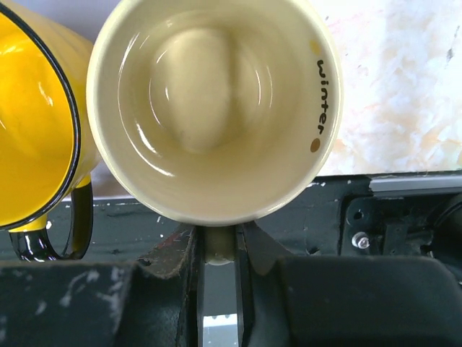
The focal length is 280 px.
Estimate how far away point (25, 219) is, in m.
0.107
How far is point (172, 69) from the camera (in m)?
0.132
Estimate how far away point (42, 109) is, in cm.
16.8
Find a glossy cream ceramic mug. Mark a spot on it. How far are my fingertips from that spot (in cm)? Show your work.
Where the fingertips would meet: at (223, 214), depth ≈ 14.9 cm
Glossy cream ceramic mug: at (257, 164), depth ≈ 13.1 cm
Forward = object depth - fingertip depth = 13.1 - 14.9 = -1.8 cm
Right of the fingertips ≈ 1.6 cm
Down from the fingertips ≈ -2.5 cm
Straight-line distance = √(forward² + right² + down²) = √((-1.8)² + 1.6² + (-2.5)²) = 3.5 cm
